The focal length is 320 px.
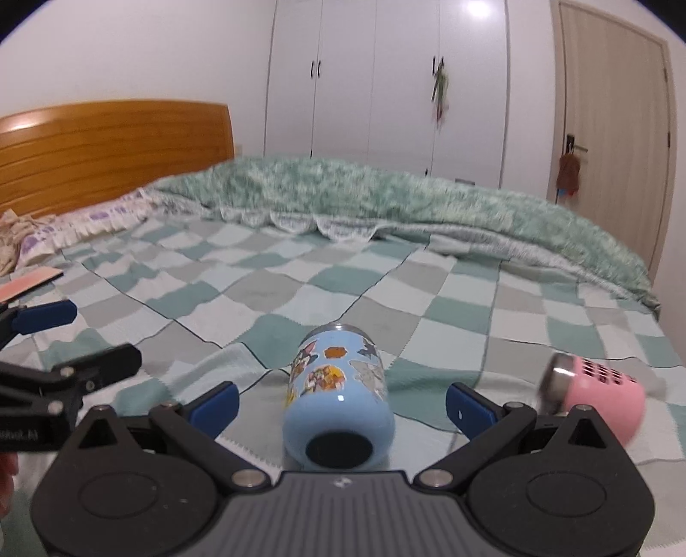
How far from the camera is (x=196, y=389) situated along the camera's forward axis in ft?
0.901

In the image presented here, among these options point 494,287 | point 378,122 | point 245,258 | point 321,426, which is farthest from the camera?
point 378,122

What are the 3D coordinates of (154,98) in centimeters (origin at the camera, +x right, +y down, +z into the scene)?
(-103.9, -115.4, 122.7)

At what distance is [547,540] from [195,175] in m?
1.427

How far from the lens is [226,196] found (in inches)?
41.12

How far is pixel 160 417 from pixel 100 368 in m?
0.073

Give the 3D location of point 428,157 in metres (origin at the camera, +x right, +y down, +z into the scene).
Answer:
(0.517, -0.928, 1.756)

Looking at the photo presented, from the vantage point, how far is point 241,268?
22.71 inches

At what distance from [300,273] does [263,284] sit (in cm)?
7.7

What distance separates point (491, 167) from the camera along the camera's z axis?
161.6 centimetres

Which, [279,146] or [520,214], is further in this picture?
[279,146]

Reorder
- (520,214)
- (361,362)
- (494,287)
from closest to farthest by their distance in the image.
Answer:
1. (361,362)
2. (494,287)
3. (520,214)

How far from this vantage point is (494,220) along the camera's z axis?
0.706 metres

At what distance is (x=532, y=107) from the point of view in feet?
4.407

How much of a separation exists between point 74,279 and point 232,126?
1.791 metres

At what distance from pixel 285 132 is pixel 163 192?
1.371m

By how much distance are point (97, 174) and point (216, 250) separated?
102.0 centimetres

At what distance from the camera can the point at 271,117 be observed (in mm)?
2071

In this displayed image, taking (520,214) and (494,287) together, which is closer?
(494,287)

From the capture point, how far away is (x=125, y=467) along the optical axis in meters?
0.050

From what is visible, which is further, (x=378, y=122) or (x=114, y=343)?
(x=378, y=122)

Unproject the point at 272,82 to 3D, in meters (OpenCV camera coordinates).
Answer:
(-0.548, -1.731, 1.938)

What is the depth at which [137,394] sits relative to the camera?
0.249 metres
